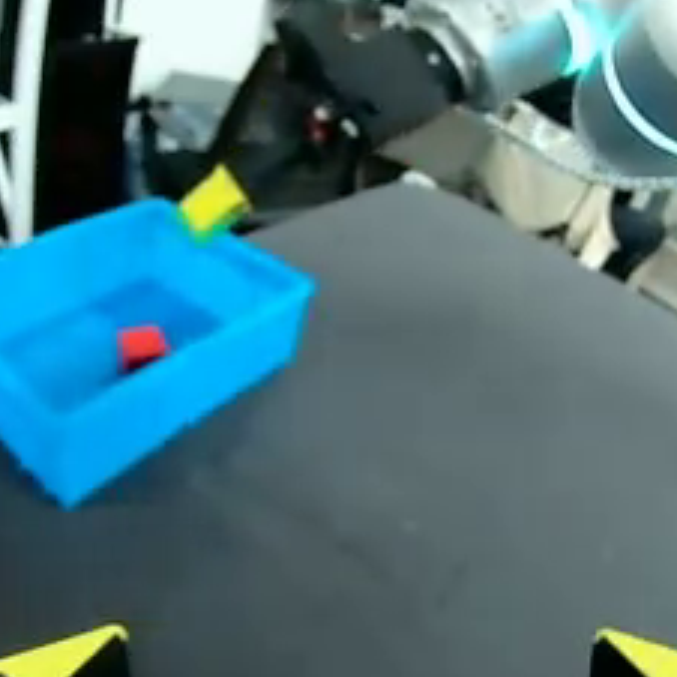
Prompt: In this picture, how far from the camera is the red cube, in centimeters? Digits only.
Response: 40.4

